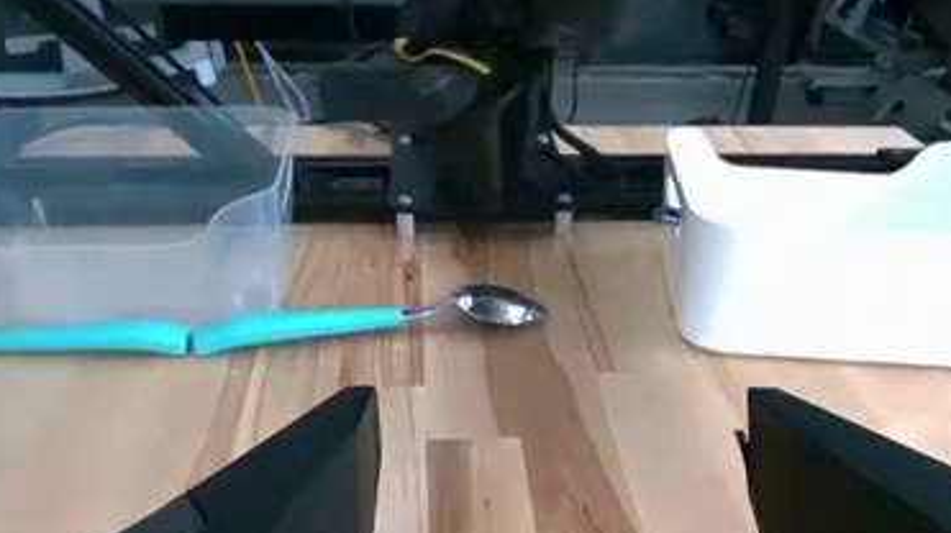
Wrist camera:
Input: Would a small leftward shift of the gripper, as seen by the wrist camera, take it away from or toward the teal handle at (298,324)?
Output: toward
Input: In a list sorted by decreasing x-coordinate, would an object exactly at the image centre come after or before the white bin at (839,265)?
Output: after
